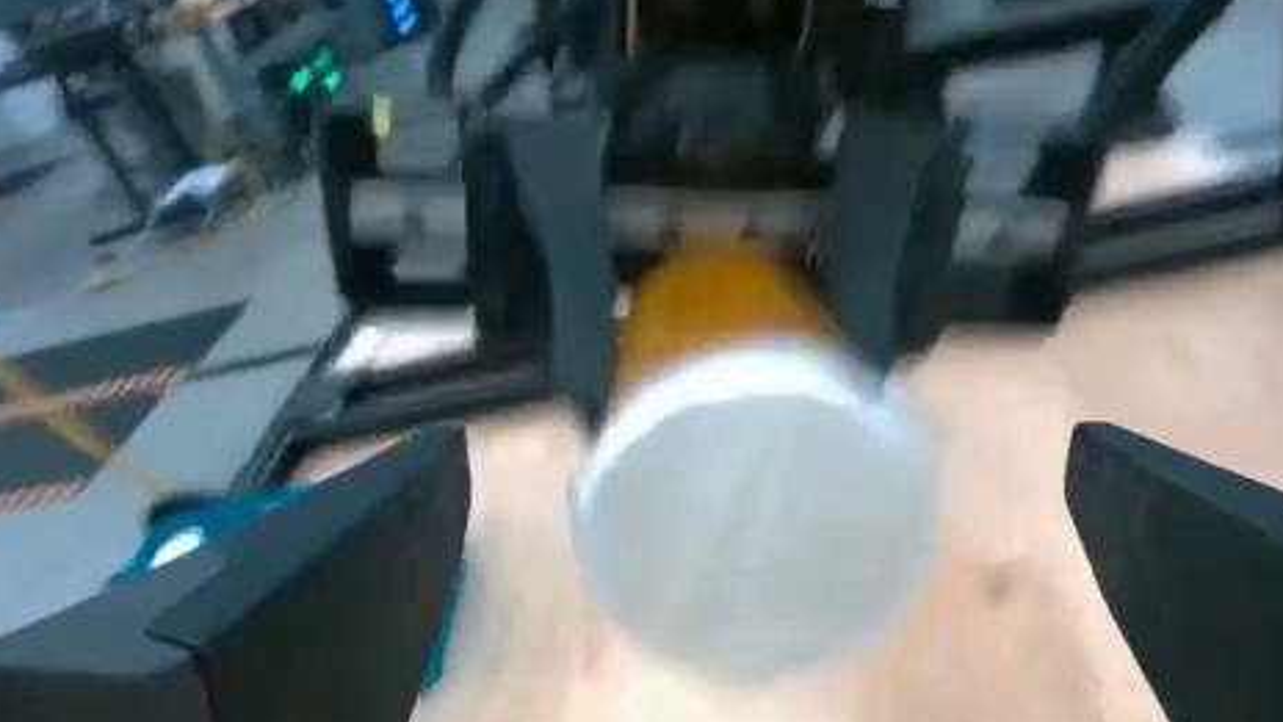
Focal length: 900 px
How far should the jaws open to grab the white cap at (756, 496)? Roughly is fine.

5 centimeters, roughly.

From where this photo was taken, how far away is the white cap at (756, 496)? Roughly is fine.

Maybe 11 centimeters.

